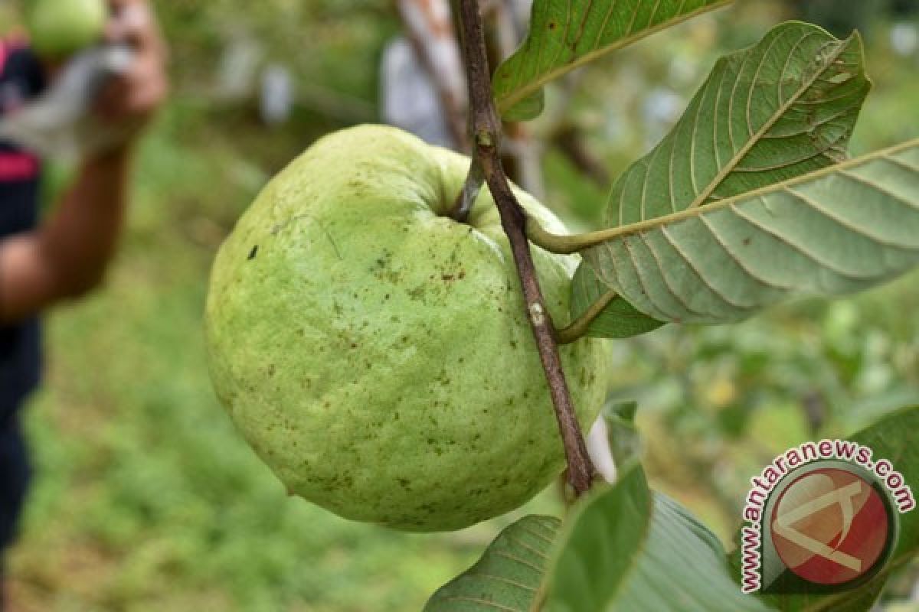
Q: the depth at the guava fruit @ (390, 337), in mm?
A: It's 355 mm away.
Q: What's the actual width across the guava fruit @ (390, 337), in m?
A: That'd be about 0.094 m.
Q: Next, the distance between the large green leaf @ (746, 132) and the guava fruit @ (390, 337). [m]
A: Somewhere around 0.096 m.
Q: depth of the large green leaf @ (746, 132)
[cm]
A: I'd say 33.9 cm.
